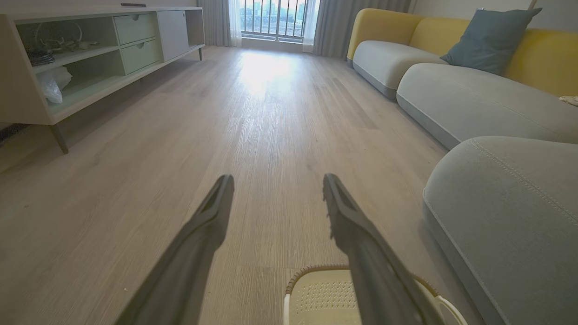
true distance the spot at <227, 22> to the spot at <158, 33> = 1.98 meters
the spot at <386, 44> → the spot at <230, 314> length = 2.44 meters
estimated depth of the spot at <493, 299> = 0.46 meters
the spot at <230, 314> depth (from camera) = 0.50 meters
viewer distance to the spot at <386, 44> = 2.14 meters
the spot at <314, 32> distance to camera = 3.31 meters
